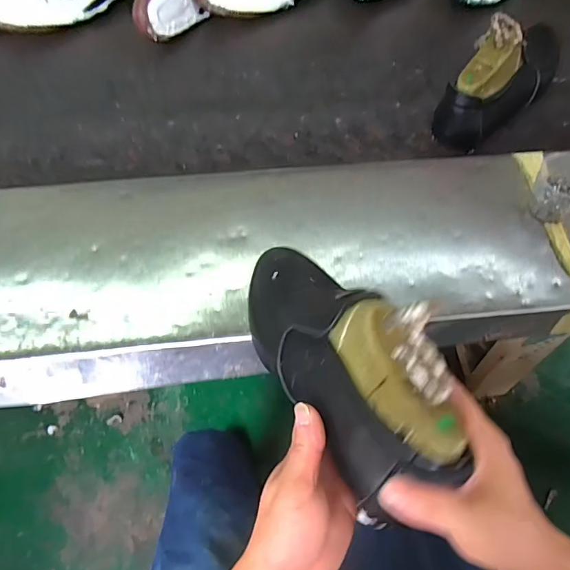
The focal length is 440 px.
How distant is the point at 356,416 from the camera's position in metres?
0.28

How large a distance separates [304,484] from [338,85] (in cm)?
60.4

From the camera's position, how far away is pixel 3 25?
2.586 ft

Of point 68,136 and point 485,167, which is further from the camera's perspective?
point 68,136

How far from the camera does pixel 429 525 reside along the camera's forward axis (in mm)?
230

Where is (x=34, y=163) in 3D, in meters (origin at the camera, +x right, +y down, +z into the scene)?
(-0.322, -0.150, 0.649)

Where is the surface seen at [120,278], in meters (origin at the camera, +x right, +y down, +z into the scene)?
(-0.166, -0.002, 0.484)

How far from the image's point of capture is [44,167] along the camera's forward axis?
64.3 centimetres

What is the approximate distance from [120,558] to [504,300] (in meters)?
0.99

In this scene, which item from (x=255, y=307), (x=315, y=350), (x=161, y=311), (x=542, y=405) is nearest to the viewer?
(x=315, y=350)

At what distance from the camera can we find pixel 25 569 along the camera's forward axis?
940mm

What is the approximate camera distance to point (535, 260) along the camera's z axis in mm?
463

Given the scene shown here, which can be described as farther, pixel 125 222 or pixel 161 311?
pixel 125 222

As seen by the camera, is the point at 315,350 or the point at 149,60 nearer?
the point at 315,350

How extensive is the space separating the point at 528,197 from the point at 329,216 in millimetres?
234

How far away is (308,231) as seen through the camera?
50.6 centimetres

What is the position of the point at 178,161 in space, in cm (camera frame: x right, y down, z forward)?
(-13.7, -15.7, 63.9)

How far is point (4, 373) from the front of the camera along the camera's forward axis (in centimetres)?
44.6

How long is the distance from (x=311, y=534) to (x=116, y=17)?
0.86 metres

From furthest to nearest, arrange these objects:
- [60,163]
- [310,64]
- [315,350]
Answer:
[310,64] > [60,163] > [315,350]

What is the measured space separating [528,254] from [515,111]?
279 millimetres

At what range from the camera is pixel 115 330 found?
0.46 metres

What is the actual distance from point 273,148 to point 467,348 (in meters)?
0.70
